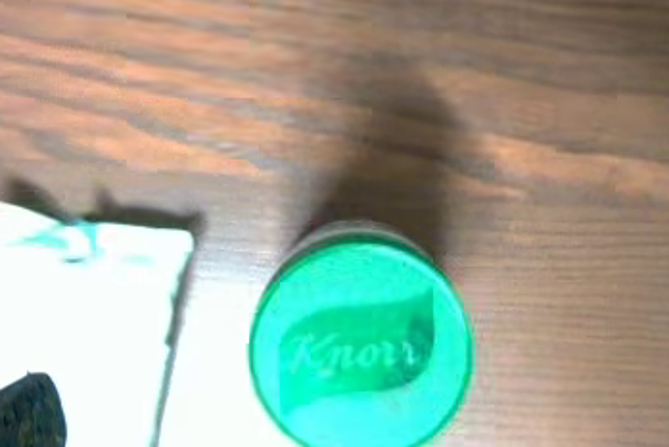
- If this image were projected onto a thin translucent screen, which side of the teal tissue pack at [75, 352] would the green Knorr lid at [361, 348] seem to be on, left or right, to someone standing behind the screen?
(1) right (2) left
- 2
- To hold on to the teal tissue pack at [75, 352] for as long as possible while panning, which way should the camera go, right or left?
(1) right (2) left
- 2
